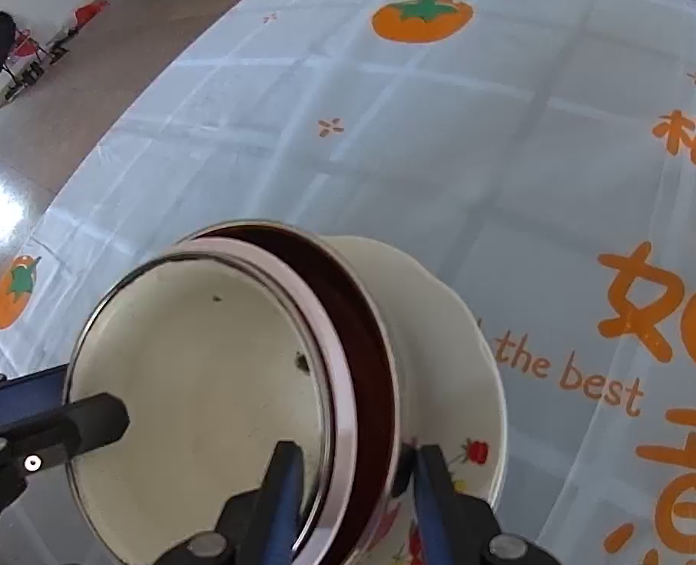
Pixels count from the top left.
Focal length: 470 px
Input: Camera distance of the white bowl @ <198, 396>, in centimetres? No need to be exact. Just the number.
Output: 16
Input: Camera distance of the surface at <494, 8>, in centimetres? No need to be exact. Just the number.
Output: 35
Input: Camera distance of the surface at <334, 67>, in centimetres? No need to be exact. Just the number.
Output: 36
